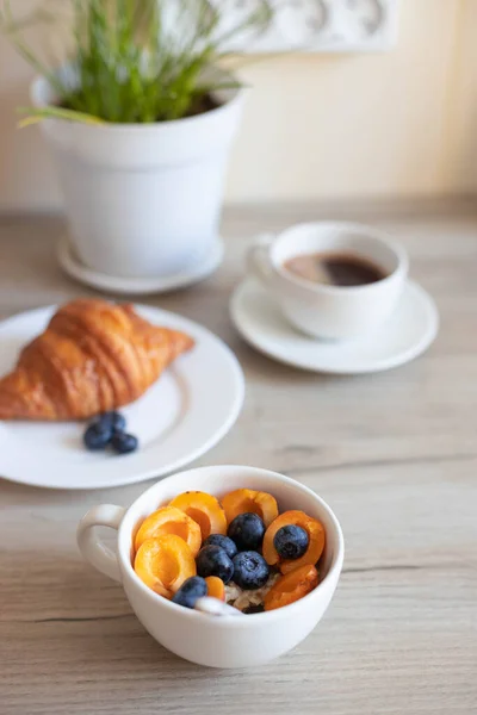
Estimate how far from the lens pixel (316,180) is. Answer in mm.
approximately 1228 mm
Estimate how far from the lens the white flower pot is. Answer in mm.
approximately 1027 mm
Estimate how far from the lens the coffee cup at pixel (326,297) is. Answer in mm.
approximately 986 mm
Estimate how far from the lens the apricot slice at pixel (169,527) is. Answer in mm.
approximately 770 mm
